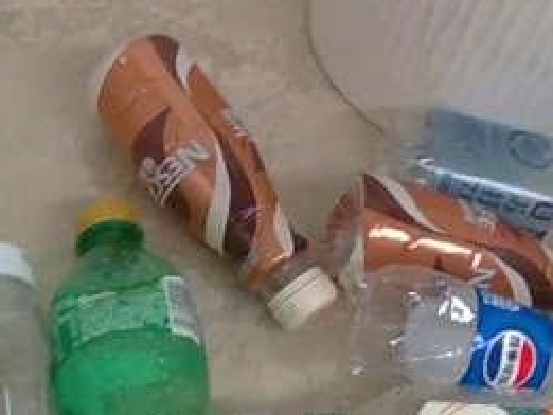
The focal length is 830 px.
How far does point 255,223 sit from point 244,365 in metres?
0.067

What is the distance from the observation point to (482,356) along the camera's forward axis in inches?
14.28

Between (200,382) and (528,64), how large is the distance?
9.27 inches

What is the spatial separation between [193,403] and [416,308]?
103 millimetres

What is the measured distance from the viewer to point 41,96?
471 mm

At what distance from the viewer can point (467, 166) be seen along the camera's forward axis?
438 millimetres

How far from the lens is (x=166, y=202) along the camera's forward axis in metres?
0.416

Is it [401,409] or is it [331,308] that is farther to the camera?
[331,308]

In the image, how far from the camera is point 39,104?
46.8 centimetres

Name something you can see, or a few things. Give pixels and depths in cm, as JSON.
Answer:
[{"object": "green bottle", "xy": [128, 401], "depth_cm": 32.0}]

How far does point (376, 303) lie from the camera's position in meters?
0.369

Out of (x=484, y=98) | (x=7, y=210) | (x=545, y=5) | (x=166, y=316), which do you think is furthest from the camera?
(x=484, y=98)

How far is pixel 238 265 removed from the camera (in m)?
0.410

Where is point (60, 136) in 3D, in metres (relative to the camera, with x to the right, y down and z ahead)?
(-0.117, -0.039, 0.458)

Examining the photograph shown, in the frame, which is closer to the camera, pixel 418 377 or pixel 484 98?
pixel 418 377

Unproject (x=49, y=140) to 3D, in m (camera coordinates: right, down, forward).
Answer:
(-0.122, -0.037, 0.455)

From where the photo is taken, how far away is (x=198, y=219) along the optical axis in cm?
40.8

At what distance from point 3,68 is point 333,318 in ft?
0.769
